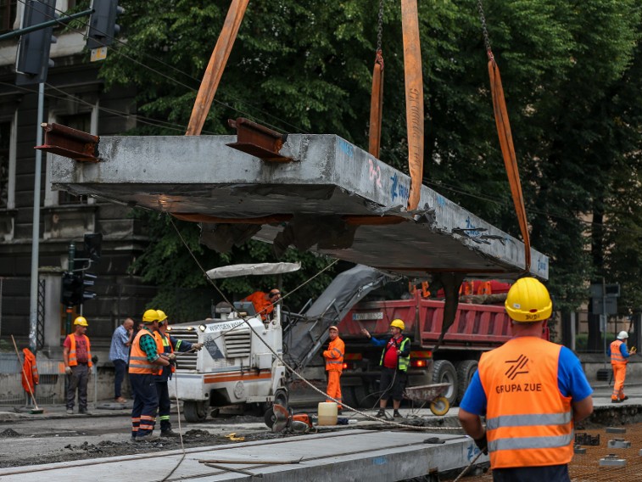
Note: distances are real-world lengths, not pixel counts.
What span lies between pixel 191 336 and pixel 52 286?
29.1 feet

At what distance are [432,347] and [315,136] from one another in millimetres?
15449

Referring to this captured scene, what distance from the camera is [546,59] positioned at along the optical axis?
29.6m

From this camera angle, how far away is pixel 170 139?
852cm

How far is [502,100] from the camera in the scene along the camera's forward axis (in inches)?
445

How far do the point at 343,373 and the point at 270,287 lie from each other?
422 cm

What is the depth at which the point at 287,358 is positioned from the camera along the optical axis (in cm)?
2108

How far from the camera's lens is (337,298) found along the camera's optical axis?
895 inches

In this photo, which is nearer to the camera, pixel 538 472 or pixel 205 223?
pixel 538 472

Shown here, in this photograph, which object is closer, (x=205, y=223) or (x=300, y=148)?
(x=300, y=148)

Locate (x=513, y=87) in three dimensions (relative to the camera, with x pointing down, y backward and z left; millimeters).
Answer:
(-4156, -29940, -5227)

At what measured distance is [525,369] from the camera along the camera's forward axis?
5.82 m

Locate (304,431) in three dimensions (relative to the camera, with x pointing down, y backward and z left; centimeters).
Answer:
(241, -1395, 20)

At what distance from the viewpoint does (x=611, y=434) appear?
59.3 ft

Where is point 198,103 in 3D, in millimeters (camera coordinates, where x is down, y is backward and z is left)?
(-1174, -9390, 1047)

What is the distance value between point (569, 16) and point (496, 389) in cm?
2594

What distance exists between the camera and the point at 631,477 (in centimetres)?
1213

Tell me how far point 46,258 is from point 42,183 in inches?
86.2

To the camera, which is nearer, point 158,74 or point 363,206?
point 363,206

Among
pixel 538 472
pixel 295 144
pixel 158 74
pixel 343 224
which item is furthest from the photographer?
pixel 158 74

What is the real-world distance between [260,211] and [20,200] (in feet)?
78.9

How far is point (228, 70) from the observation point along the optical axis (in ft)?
88.3

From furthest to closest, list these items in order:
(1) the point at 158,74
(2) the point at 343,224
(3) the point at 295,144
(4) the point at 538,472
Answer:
(1) the point at 158,74, (2) the point at 343,224, (3) the point at 295,144, (4) the point at 538,472
